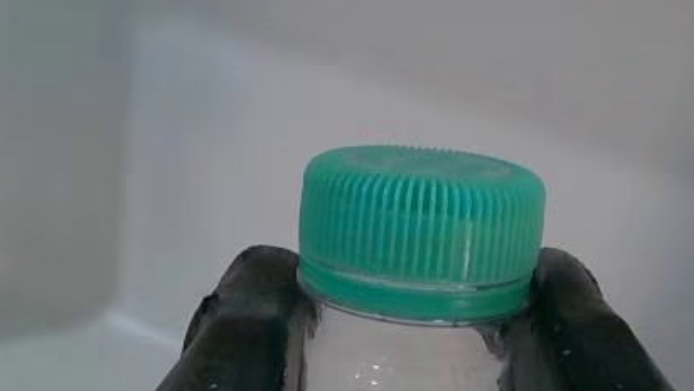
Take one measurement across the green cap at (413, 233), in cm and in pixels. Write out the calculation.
Actual size ≈ 2.9 cm
Edge pixels: (301, 223), (539, 246)
Size in pixels = √((539 - 301)² + (246 - 223)²) = 239 px
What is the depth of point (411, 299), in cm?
7.7
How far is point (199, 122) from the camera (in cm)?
18.4
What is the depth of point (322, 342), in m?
0.084
